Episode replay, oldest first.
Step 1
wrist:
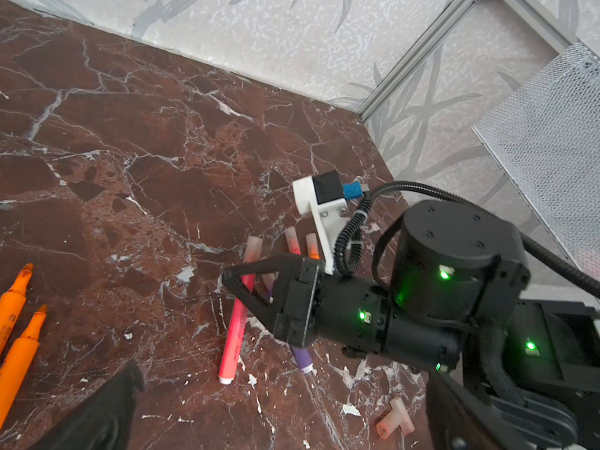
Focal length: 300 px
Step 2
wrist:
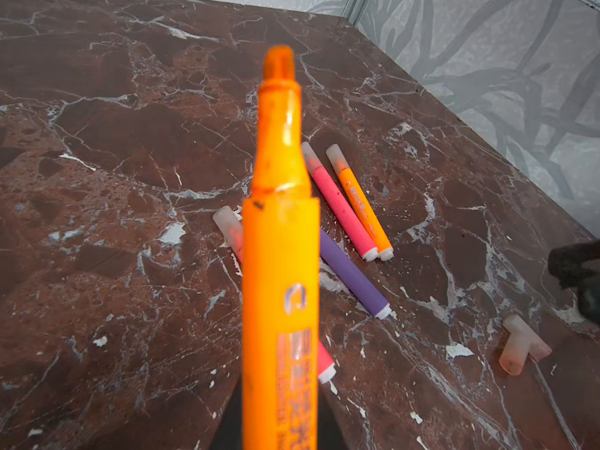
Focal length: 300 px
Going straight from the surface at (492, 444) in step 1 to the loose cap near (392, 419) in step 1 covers 361 mm.
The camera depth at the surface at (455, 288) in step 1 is 186 mm.
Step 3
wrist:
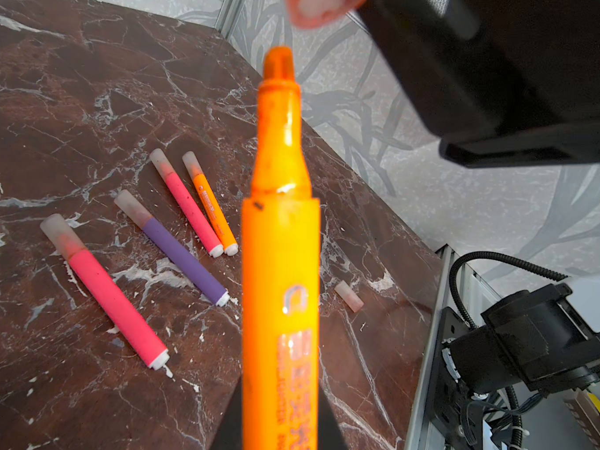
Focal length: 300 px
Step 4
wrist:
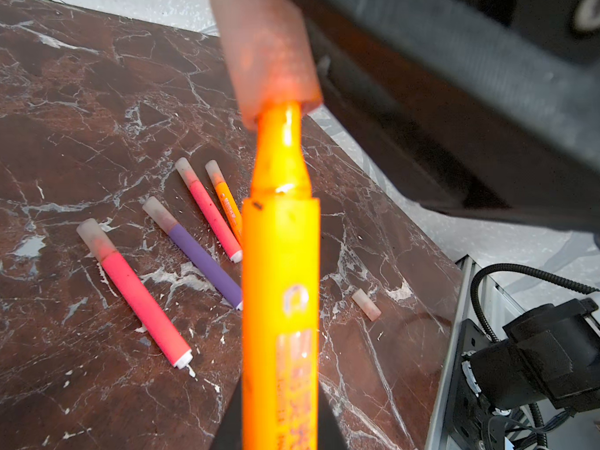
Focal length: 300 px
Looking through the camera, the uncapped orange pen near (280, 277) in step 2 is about 53 mm away.
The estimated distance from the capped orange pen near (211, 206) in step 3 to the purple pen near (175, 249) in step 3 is 71 mm.
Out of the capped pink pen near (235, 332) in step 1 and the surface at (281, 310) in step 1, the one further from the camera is the capped pink pen near (235, 332) in step 1.
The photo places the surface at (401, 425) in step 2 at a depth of 200 mm.
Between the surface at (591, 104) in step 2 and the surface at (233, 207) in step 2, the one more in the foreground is the surface at (233, 207) in step 2.
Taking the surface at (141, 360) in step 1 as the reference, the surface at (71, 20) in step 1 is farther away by 150 mm.
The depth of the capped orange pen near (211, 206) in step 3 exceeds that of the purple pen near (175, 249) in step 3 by 57 mm.
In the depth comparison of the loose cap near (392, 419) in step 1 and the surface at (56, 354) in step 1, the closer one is the surface at (56, 354) in step 1.
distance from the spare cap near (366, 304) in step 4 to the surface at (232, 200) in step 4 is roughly 201 mm
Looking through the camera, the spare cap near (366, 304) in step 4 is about 372 mm away.
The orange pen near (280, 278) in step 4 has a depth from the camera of 52 mm.
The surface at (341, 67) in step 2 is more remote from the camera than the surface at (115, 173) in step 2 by 281 mm.
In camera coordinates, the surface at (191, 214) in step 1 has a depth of 353 mm.
